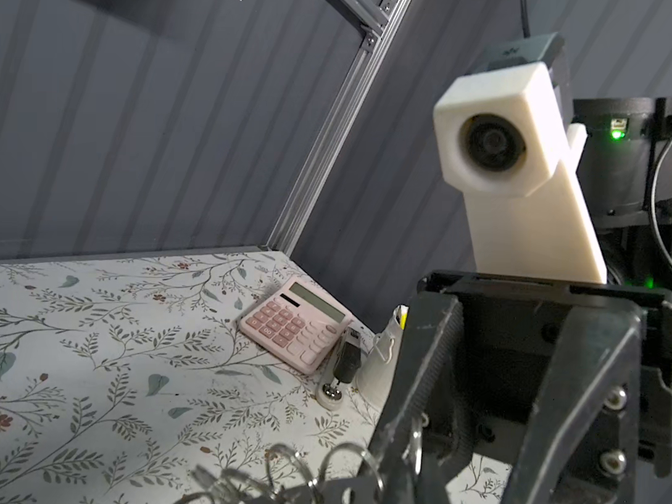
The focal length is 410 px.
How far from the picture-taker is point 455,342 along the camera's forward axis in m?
0.15

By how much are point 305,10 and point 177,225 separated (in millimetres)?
368

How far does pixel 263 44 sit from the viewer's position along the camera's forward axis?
2.062 feet

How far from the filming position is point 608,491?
12.1 centimetres

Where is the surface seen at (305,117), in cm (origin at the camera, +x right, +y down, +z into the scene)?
(-4.9, -23.0, 77.9)

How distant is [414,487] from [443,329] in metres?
0.07

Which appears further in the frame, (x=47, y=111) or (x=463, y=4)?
(x=463, y=4)

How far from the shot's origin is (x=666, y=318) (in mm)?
121

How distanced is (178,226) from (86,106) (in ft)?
0.73

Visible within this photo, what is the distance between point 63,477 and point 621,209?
0.42 m

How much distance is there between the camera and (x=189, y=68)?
22.66 inches

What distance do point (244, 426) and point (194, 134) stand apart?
15.09 inches

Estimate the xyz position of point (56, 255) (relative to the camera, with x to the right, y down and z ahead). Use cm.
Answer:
(-34.1, 0.3, 59.8)

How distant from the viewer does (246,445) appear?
445mm

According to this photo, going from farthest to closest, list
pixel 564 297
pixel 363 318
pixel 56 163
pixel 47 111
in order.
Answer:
pixel 363 318 > pixel 56 163 > pixel 47 111 > pixel 564 297

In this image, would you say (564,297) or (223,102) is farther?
(223,102)

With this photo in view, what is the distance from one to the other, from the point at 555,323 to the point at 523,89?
0.08m

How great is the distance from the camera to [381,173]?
79.5cm

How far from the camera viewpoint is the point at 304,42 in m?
0.68

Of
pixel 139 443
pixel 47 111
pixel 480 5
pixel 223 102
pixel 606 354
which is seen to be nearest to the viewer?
pixel 606 354

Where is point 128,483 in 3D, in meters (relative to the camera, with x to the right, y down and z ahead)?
(-0.160, 0.172, 0.370)

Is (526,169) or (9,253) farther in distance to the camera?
(9,253)

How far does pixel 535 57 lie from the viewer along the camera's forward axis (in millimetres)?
112
